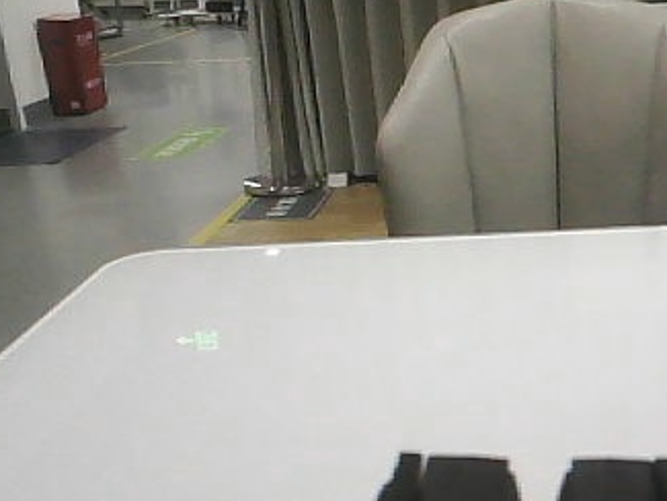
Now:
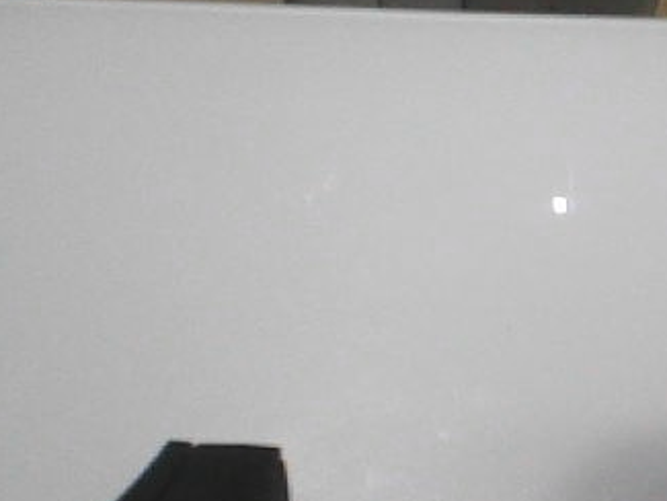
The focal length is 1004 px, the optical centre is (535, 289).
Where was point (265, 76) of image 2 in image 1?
[379, 282]
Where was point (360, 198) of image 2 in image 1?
[469, 353]
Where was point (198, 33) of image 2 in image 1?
[319, 261]
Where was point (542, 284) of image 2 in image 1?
[654, 401]
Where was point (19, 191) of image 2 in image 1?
[155, 368]
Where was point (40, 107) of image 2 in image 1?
[178, 314]
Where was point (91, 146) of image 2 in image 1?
[222, 335]
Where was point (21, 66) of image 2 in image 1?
[164, 290]
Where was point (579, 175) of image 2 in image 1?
out of view
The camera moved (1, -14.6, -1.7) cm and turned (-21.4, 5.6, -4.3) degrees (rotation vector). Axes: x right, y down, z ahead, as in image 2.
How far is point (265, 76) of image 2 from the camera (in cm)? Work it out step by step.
In image 1: (379, 282)
Lens distortion: small
Corrected for the turn = (379, 282) rotated by (21.4, -5.6, 4.3) degrees = (275, -135)
Parallax in y = -135 - 76 = -211 px
Pixels from centre = -135 - 289 = -424 px
Depth = (focal length * move down - pixels from centre * move ahead) / parallax = (1004 * (-14.6) - (-424) * (-1.7)) / (-211) = (-14658.4 - 720.8) / (-211) = -15379.2 / (-211) = 72.9 cm
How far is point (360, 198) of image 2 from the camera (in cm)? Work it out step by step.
In image 1: (469, 353)
Lens distortion: small
Corrected for the turn = (469, 353) rotated by (21.4, -5.6, 4.3) degrees = (373, -43)
Parallax in y = -43 - 198 = -241 px
Pixels from centre = -43 - 289 = -332 px
Depth = (focal length * move down - pixels from centre * move ahead) / parallax = (1004 * (-14.6) - (-332) * (-1.7)) / (-241) = (-14658.4 - 564.4) / (-241) = -15222.8 / (-241) = 63.2 cm
